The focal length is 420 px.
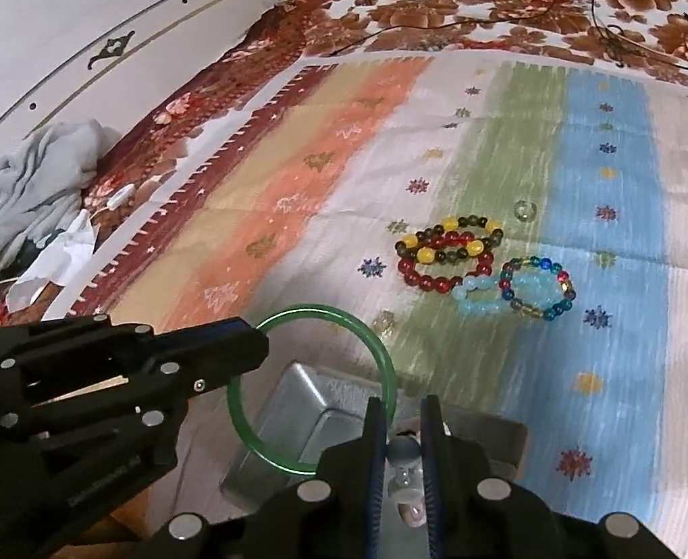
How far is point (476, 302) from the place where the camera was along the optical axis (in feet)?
1.011

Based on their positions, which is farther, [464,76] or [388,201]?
[464,76]

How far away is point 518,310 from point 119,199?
1.929ft

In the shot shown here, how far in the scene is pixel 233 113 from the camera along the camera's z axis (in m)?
0.687

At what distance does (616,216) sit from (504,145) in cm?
15.8

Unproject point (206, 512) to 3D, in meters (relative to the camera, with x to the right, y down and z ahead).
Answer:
(-0.104, 0.161, 0.250)

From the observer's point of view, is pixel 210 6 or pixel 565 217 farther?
pixel 210 6

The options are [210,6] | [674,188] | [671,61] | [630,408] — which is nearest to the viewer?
[630,408]

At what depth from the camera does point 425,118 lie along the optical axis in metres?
0.500

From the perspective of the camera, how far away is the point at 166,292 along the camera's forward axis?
0.414 meters

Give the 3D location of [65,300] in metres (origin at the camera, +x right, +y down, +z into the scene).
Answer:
(-0.366, 0.018, 0.452)

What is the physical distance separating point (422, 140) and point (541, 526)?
18.32 inches

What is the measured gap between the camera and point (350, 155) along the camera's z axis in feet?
1.584

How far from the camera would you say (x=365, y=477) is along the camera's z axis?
7.9 centimetres

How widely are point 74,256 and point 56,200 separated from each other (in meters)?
0.182

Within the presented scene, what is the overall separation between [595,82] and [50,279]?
0.818 metres

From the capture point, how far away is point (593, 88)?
473mm

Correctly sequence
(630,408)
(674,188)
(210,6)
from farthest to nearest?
(210,6) > (674,188) > (630,408)

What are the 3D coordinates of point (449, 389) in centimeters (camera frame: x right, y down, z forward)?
(7.1, 7.5, 26.9)

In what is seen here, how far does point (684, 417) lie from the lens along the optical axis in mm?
193

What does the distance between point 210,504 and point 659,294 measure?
0.379 meters

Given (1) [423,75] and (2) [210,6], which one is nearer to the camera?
(1) [423,75]

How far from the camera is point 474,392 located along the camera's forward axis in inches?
10.31
